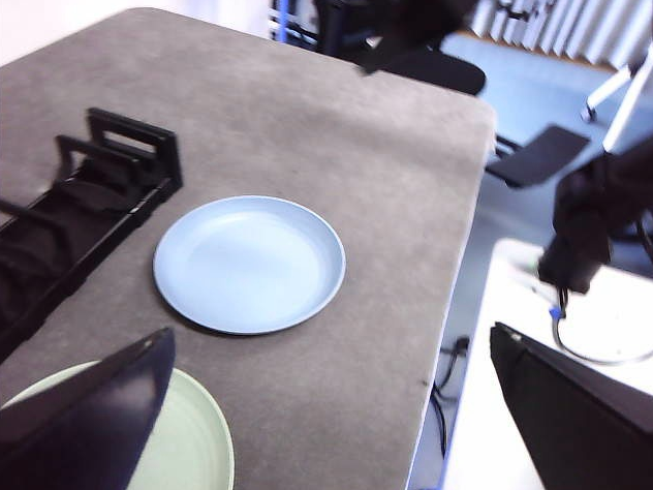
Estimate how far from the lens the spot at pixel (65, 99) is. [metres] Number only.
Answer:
0.729
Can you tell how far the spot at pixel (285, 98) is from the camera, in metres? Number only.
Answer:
0.802
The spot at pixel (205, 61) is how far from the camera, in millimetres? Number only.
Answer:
866
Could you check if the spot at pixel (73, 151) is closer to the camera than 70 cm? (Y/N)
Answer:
Y
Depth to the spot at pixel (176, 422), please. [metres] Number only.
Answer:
0.392
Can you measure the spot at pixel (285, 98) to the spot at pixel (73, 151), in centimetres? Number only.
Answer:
36.8
